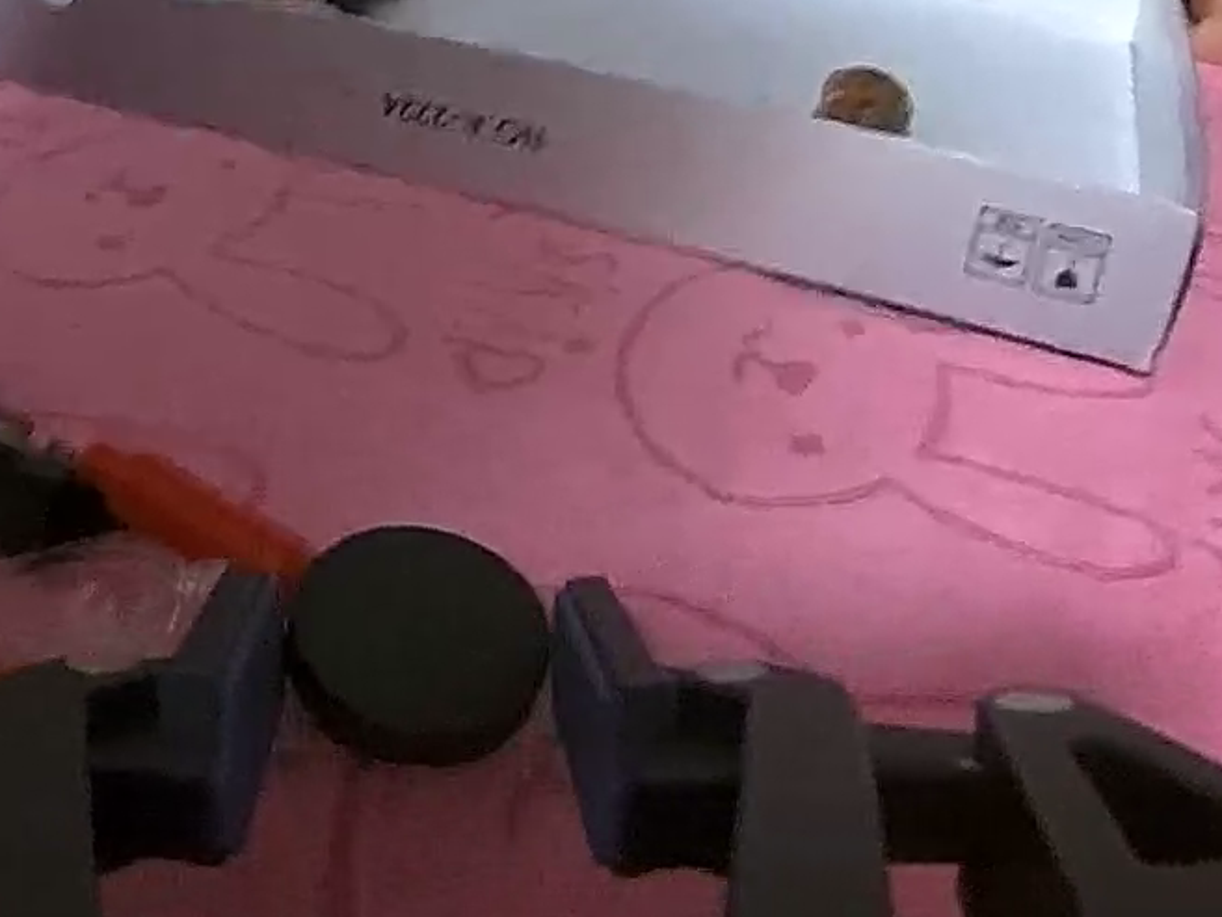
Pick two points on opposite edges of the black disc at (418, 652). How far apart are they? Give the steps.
Real size ~ 2.6 cm
Endpoints: (418, 527), (418, 763)
Size in pixels = 763 - 527 = 236 px
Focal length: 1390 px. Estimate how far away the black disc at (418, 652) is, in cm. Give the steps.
Distance from the camera = focal length * real size / size in pixels = 1390 * 2.6 / 236 = 15.3 cm
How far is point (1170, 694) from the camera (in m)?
0.174
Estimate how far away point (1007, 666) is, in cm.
18.1
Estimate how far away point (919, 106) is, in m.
0.348
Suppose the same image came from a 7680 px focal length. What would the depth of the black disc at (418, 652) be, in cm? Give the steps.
Distance from the camera = focal length * real size / size in pixels = 7680 * 2.6 / 236 = 84.6 cm
